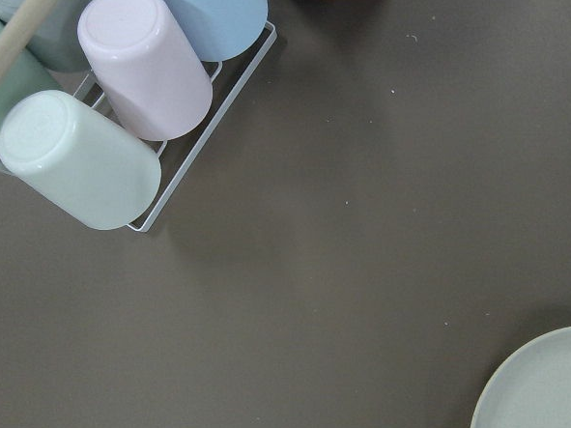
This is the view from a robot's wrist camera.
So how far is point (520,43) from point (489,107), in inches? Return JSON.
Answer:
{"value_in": 2.6}
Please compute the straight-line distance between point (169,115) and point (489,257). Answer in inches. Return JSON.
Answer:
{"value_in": 11.3}
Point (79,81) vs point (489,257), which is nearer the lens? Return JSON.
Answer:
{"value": "point (489,257)"}
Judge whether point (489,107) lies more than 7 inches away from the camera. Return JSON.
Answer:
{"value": true}
